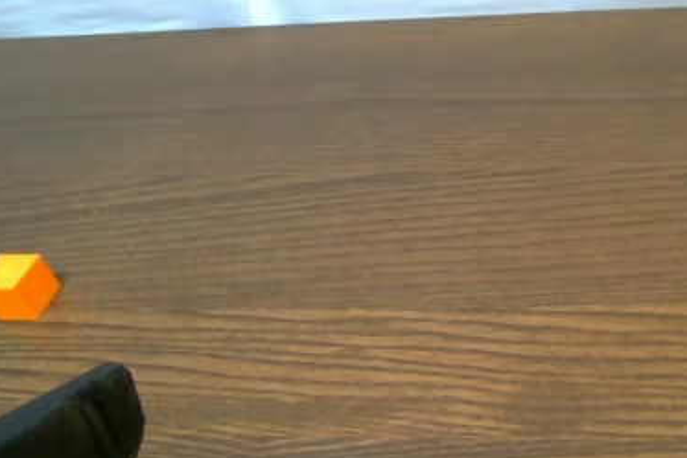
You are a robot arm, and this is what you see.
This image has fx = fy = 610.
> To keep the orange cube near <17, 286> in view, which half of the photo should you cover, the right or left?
right
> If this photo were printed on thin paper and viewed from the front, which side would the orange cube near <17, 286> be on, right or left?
left
